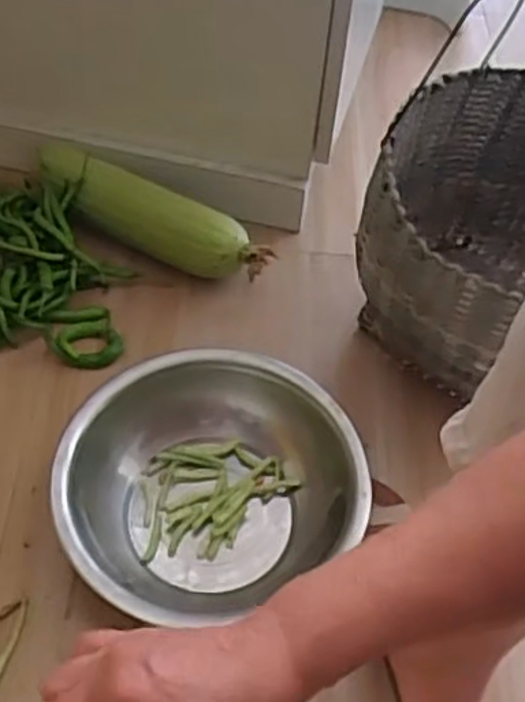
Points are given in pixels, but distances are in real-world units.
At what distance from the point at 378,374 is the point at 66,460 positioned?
14.40 inches

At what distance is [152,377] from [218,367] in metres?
0.07

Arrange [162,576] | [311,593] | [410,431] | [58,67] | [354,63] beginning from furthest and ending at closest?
1. [354,63]
2. [58,67]
3. [410,431]
4. [162,576]
5. [311,593]

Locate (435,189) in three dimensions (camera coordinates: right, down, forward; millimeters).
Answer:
(203, -190, 977)

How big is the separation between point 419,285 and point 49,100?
608mm

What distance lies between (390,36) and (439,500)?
1.08 metres

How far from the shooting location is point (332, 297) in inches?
38.23

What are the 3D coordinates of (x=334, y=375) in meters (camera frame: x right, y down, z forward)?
(0.078, 0.027, 0.908)

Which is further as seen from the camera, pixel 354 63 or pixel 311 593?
pixel 354 63

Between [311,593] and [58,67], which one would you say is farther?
[58,67]

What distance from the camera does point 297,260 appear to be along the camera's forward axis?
1.01 meters

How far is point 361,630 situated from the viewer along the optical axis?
361 millimetres

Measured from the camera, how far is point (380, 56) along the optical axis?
1262 mm

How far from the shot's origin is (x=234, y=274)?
0.95m

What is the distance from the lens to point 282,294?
3.169 ft

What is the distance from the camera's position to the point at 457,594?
0.37 metres

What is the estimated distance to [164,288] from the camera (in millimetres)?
960

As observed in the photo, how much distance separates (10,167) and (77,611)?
608 mm

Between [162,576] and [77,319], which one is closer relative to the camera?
[162,576]

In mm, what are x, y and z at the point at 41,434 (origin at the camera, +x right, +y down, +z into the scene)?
(-227, 86, 833)

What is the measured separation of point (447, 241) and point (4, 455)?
0.58m

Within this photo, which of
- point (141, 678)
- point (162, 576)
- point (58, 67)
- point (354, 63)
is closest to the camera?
point (141, 678)

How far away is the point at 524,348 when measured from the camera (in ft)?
1.71
